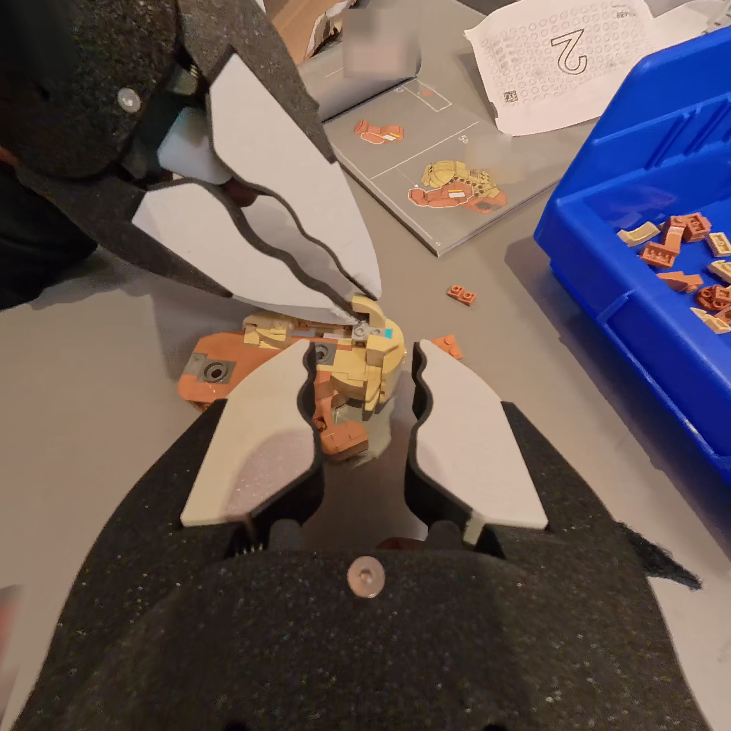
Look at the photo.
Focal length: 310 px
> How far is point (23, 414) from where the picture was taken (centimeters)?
It's about 19.4 cm away.
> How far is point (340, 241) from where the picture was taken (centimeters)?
It's about 12.2 cm away.
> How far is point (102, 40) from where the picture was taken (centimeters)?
It's about 8.7 cm away.
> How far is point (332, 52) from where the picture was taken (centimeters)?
It's about 26.8 cm away.
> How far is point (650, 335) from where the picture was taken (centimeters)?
It's about 13.6 cm away.
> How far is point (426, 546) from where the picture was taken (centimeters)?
It's about 5.9 cm away.
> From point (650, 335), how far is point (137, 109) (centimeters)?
Around 21.3 cm.
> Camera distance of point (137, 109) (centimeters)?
I'd say 9.5 cm.
